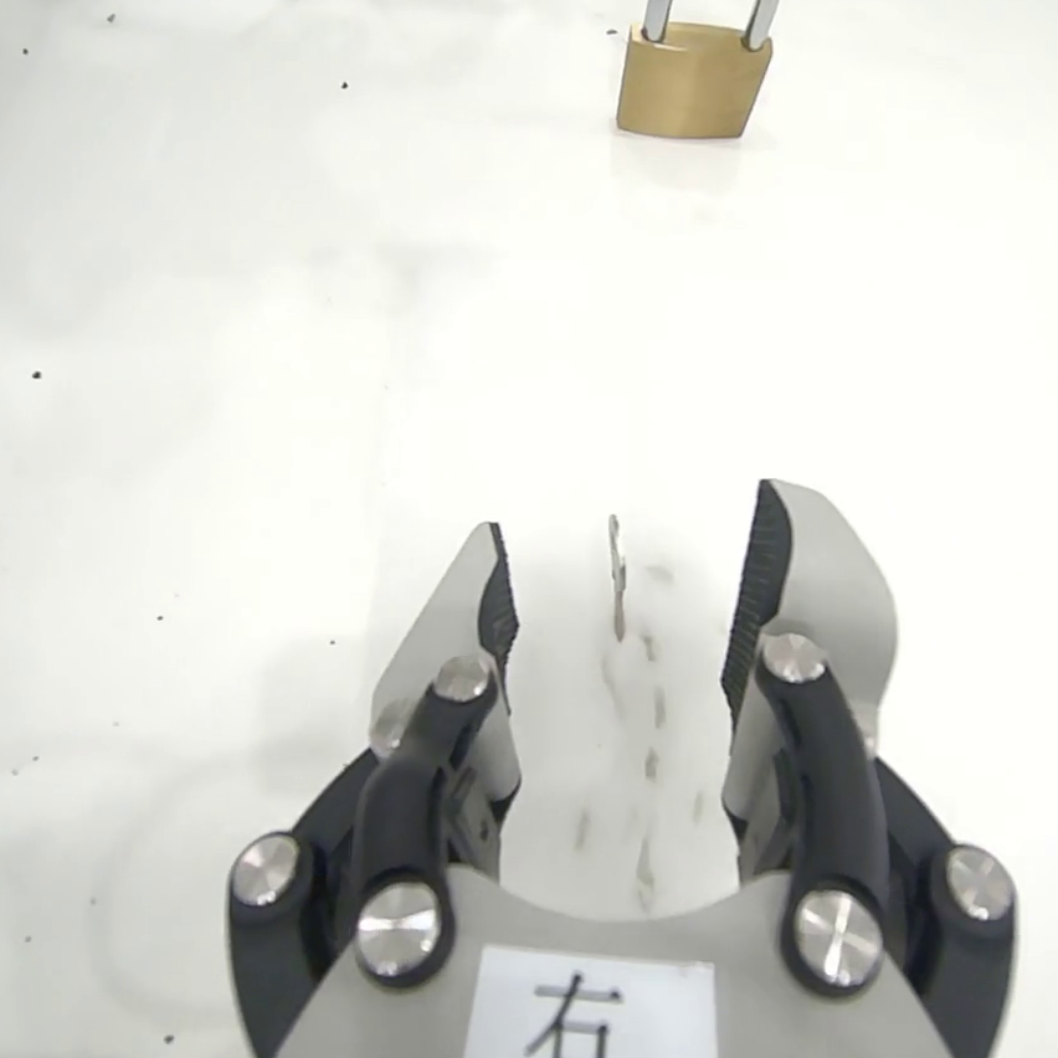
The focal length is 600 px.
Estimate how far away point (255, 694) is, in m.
0.15
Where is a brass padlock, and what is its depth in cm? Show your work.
Location: (691, 81)
Edge pixels: (644, 21), (770, 40)
Span in the image = sqrt((770 - 644)^2 + (40 - 21)^2) = 127 px
Actual span: about 3.9 cm
Depth = focal length * actual span / span in the image = 600 * 3.9 / 127 = 18.4 cm
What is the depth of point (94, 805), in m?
0.14
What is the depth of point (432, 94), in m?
0.20
